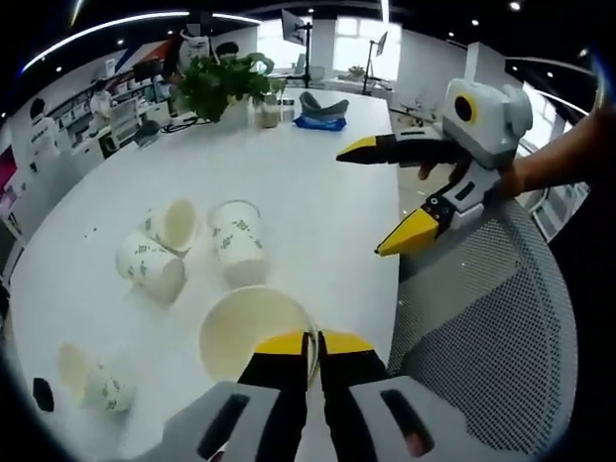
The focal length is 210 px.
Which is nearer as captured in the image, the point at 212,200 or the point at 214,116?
the point at 212,200

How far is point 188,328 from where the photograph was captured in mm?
197

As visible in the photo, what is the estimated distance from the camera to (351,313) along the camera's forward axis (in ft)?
0.738

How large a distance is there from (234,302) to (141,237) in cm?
19.5

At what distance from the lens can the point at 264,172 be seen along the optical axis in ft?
1.437

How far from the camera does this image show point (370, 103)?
1198 mm

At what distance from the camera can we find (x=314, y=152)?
0.516 m

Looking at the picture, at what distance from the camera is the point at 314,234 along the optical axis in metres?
0.312

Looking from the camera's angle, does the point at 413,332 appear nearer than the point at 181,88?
Yes

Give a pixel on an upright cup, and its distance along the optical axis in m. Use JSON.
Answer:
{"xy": [253, 331], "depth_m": 0.125}

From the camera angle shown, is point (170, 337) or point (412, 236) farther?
point (170, 337)

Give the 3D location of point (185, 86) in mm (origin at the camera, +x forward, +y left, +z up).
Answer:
(481, 402, 475)

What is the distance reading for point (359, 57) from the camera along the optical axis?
3.396 m

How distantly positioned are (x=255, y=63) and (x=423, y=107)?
4.606 m

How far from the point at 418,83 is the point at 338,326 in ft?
17.139

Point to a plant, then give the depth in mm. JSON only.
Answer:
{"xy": [220, 82], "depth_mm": 481}

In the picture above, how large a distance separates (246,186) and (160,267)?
0.796ft

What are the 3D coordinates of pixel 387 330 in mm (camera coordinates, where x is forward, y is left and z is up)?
(209, -90, -114)

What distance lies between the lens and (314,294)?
24.2 centimetres

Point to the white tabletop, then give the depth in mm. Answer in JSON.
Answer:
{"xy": [315, 183], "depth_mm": 408}

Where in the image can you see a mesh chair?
[484,313]
